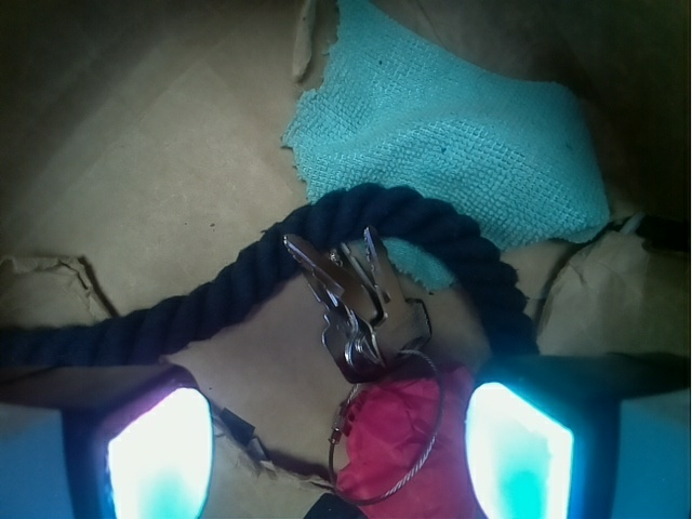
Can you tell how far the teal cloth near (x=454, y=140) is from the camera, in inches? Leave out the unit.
4.4
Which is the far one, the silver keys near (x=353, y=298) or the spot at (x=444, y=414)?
silver keys near (x=353, y=298)
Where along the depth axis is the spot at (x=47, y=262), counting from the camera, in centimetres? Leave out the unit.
11.1
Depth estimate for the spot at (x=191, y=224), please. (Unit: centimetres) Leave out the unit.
12.1
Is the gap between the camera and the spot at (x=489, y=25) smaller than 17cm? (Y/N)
Y.
